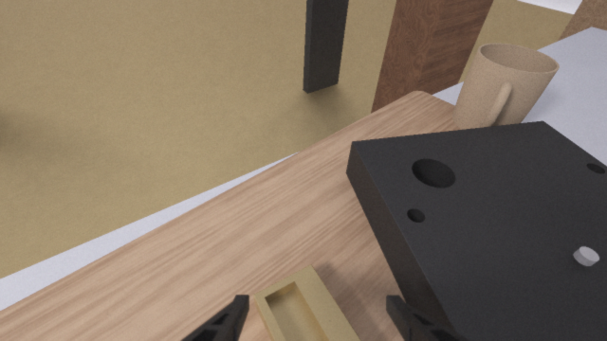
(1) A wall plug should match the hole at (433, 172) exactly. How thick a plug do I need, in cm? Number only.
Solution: 3.6
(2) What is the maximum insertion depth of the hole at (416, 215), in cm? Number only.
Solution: 1.3
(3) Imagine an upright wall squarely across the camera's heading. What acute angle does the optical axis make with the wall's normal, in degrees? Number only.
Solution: 43
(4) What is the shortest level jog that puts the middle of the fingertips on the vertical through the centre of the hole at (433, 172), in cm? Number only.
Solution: 15.9
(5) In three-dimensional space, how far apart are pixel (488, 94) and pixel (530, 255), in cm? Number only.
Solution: 19.9
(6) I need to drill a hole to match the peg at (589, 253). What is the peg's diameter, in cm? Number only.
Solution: 1.1
